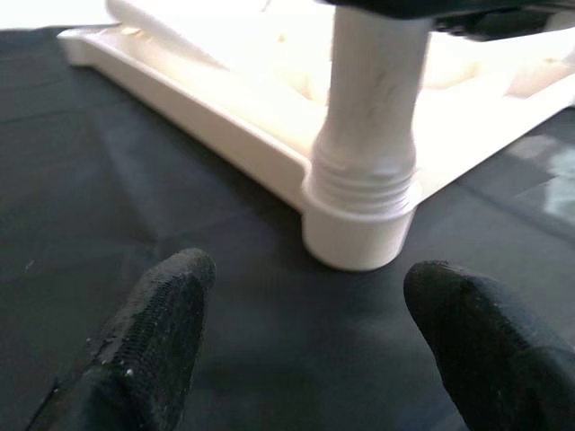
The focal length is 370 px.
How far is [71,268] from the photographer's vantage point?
17.8cm

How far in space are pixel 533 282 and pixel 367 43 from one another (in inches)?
5.40

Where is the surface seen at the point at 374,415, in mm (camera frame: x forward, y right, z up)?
(123, 27, -66)

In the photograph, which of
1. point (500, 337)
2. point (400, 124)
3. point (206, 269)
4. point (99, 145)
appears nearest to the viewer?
point (500, 337)

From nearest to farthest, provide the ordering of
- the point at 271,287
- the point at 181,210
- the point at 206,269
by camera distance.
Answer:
the point at 206,269 < the point at 271,287 < the point at 181,210

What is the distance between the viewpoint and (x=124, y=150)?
0.268 meters

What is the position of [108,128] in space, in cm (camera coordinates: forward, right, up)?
(29.7, -15.1, 7.1)

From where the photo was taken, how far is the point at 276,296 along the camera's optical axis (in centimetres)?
16.1

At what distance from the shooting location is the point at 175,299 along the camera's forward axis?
7.5cm

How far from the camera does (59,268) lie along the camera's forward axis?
6.98 inches

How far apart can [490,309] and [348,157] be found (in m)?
0.080

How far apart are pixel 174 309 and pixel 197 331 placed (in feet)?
0.045

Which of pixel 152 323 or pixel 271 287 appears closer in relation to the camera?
pixel 152 323

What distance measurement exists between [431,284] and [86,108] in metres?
0.347

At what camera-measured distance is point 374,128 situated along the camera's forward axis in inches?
5.07

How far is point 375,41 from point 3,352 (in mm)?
175

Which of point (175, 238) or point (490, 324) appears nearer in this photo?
point (490, 324)

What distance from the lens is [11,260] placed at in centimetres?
18.3

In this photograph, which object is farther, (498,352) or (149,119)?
(149,119)

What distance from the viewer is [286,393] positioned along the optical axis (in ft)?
0.422

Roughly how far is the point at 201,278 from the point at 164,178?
166 mm

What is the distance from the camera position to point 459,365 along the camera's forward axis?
0.255 ft

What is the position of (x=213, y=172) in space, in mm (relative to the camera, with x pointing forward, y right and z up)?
(241, -52, 29)
